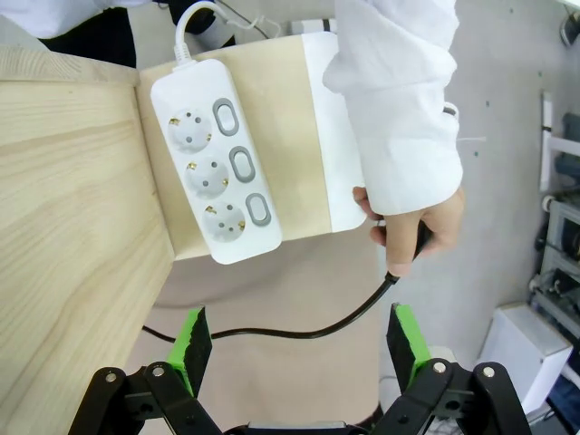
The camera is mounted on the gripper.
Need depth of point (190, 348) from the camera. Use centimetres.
Approx. 10.8 centimetres.
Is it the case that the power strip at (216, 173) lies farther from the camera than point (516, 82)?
No.
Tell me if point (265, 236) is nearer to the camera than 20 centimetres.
No.
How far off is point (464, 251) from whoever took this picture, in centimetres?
Approx. 146.4 centimetres.
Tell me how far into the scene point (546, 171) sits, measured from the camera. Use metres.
Approx. 1.332 metres.
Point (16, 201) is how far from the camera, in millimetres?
Approx. 113 millimetres.
